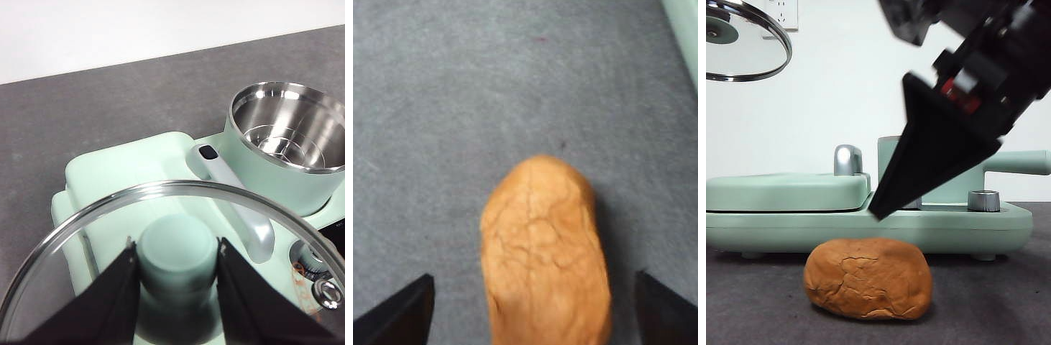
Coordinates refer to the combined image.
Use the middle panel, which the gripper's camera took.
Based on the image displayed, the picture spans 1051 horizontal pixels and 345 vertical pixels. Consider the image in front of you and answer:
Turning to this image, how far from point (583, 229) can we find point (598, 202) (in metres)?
0.054

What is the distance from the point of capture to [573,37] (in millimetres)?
246

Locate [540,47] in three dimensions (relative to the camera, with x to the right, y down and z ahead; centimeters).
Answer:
(0.9, -7.2, 24.5)

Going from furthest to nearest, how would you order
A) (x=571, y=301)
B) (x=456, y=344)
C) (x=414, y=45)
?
(x=414, y=45)
(x=456, y=344)
(x=571, y=301)

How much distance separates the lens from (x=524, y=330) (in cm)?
14.7

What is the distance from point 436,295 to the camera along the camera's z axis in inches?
7.72

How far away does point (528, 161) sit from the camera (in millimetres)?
176

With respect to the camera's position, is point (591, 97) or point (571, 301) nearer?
point (571, 301)

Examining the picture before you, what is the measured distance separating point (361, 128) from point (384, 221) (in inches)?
2.20

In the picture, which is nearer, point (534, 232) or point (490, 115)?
point (534, 232)

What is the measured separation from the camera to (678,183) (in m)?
0.210

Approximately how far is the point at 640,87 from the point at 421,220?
13.7 cm

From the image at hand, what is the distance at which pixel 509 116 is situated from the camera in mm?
229

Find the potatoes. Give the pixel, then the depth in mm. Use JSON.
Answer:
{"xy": [545, 268], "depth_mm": 152}

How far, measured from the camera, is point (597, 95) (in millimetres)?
231

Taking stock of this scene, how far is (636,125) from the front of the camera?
0.223m

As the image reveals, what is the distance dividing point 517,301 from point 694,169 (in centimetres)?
11.8

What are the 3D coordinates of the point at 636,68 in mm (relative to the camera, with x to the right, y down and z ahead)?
(62, -58, 236)
